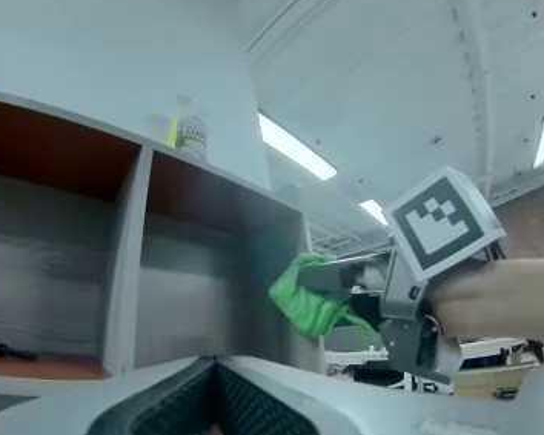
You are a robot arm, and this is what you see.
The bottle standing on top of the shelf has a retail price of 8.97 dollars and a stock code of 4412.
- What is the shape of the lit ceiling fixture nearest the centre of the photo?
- A long, narrow rectangle
- From this vantage point, how far off is pixel <54, 369>? A rough figure will do.
- 0.10 m.
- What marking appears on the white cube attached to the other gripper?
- It bears a black-and-white square marker with a blocky, pixel-like pattern.
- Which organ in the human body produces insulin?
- The pancreas
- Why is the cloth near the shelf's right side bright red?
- The cloth is not red; it is green.
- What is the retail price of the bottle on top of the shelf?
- 8.97 dollars
